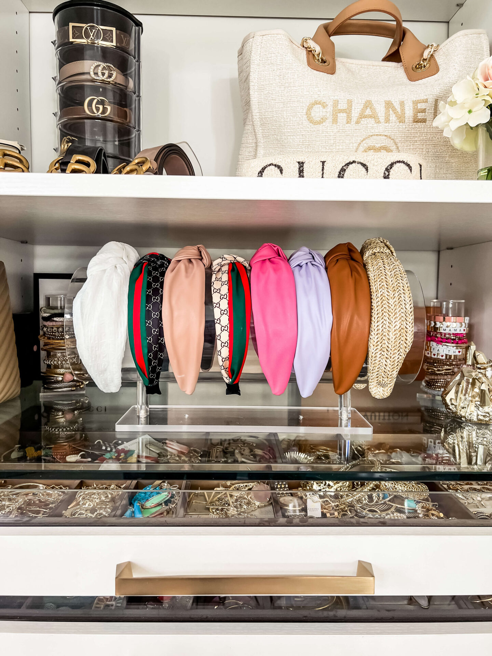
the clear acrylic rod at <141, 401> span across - 0.013 metres
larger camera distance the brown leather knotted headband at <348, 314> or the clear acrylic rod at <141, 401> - the clear acrylic rod
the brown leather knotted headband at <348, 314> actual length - 0.146 metres
